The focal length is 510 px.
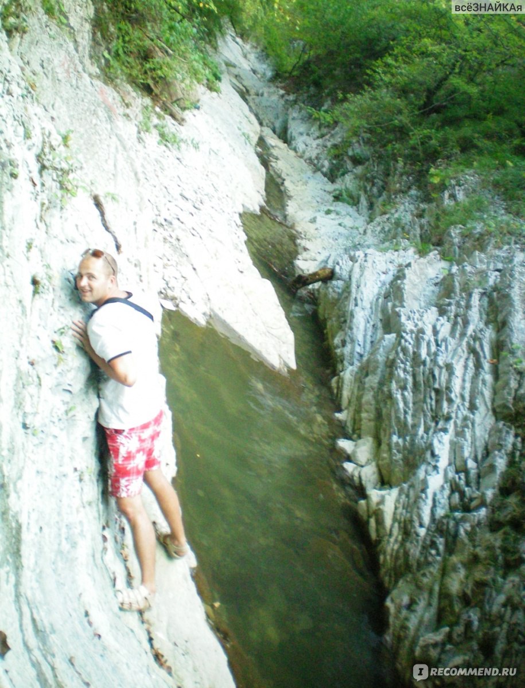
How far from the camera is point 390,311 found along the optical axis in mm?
8133

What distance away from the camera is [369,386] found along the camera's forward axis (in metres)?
7.18

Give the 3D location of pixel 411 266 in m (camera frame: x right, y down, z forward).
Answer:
(2.49, -1.30, 8.56)

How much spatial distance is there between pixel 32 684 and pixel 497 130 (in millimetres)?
13154

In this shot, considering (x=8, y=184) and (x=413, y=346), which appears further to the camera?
(x=413, y=346)

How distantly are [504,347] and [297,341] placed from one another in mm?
3353

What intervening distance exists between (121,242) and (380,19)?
1636cm

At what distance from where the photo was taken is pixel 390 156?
550 inches

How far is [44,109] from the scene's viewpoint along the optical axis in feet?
12.8

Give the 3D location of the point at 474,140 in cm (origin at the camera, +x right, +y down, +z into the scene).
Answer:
(488, -467, 1173)

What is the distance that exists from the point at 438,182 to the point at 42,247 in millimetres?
10266

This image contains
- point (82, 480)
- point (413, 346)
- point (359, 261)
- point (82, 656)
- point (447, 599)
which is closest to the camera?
point (82, 656)

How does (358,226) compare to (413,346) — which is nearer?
(413,346)

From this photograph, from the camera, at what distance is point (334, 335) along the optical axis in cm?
879

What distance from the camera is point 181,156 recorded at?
941 centimetres

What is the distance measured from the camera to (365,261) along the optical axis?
9.28 meters

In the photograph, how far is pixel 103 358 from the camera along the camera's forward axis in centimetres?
277

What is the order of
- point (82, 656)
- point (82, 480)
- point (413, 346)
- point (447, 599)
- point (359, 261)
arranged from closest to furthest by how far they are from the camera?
point (82, 656) < point (82, 480) < point (447, 599) < point (413, 346) < point (359, 261)

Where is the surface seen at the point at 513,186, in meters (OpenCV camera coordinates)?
(4.76, -3.00, 9.69)

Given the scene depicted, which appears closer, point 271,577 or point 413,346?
point 271,577

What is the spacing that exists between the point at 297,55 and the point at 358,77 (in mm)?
4000

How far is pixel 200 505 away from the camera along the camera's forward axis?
4520 mm

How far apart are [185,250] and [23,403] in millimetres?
4988
